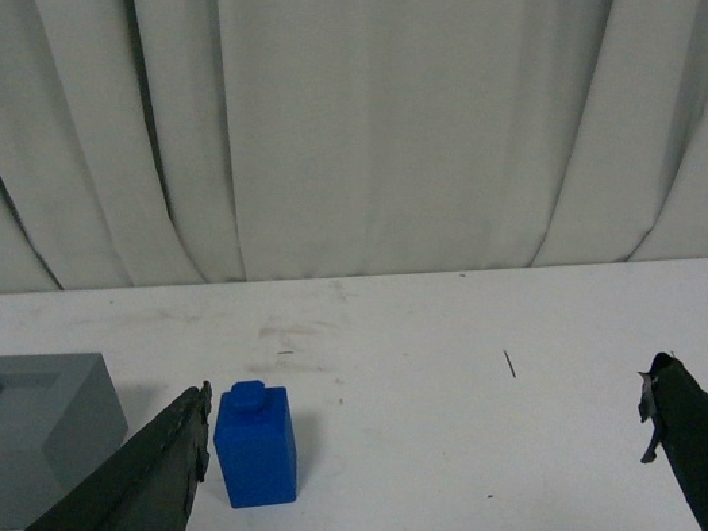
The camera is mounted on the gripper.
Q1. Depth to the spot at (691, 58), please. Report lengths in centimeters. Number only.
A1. 49.9

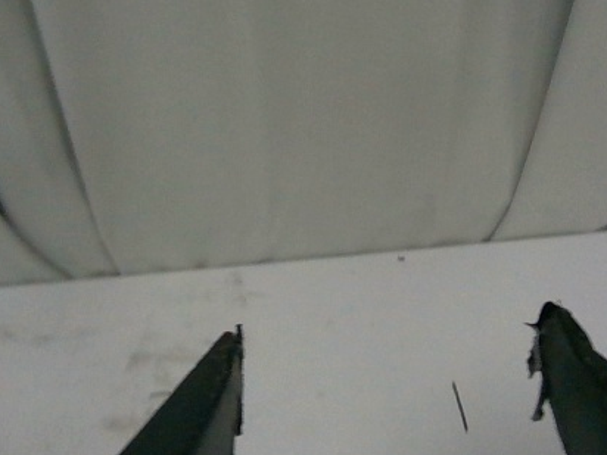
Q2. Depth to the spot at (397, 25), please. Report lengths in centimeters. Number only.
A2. 36.8

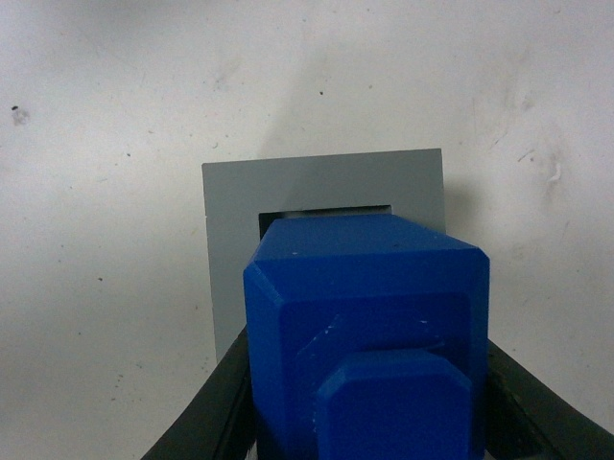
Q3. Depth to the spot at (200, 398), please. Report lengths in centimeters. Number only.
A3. 7.0

